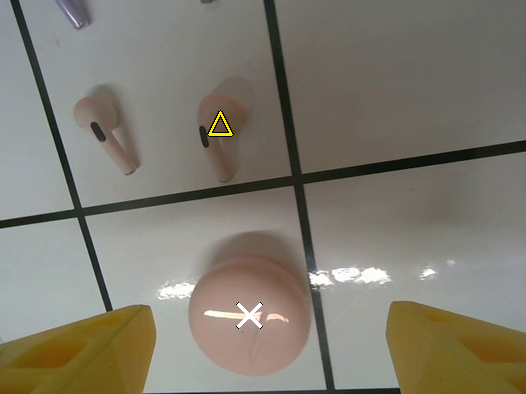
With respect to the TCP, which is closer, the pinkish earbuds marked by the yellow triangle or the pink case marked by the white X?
Nearer: the pink case
